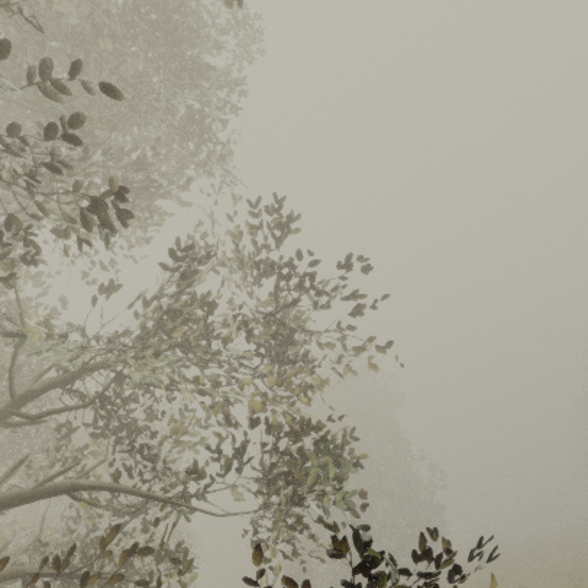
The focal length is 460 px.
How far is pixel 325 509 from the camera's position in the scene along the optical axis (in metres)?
3.62

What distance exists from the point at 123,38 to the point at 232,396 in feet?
22.3

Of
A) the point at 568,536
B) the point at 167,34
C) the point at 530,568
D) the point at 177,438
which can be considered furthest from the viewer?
the point at 568,536

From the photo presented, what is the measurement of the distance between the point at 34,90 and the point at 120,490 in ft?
22.5

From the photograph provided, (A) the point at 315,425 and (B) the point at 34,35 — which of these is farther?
(B) the point at 34,35

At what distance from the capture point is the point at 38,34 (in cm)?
803

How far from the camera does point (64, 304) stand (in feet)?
36.2

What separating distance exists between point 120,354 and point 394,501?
29.7 meters

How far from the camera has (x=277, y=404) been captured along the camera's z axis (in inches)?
240

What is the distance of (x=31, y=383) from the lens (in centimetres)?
618

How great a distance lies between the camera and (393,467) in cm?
3398

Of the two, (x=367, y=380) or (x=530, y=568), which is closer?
(x=530, y=568)

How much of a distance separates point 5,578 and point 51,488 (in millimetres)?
1742

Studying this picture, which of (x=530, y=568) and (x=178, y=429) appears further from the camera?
(x=530, y=568)

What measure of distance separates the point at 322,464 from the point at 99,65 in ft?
27.4

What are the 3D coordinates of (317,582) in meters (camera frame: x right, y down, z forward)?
(1.46, 18.61, 29.30)

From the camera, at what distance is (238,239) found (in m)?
5.64

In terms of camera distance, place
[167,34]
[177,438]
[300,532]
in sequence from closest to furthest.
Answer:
[177,438], [300,532], [167,34]
